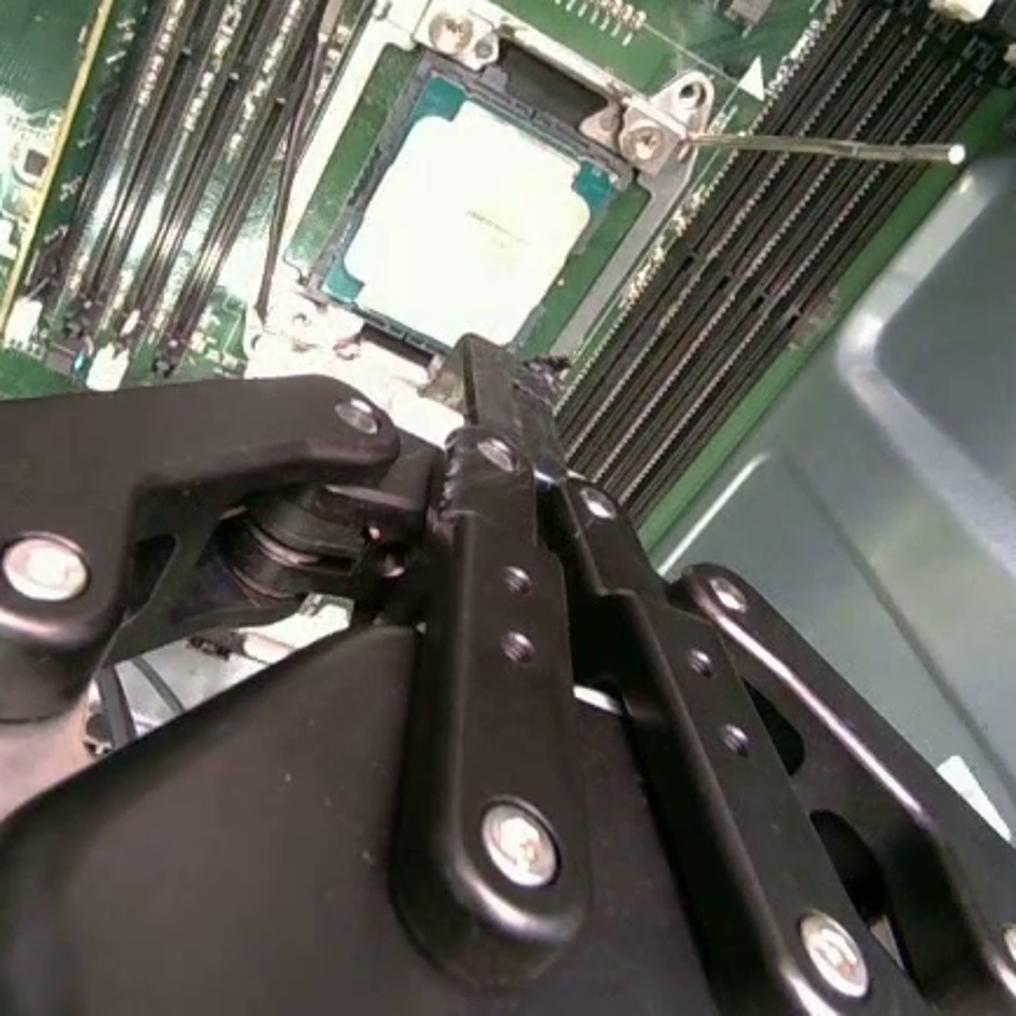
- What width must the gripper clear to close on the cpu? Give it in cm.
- 4.4 centimetres
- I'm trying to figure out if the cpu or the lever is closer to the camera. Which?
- the lever
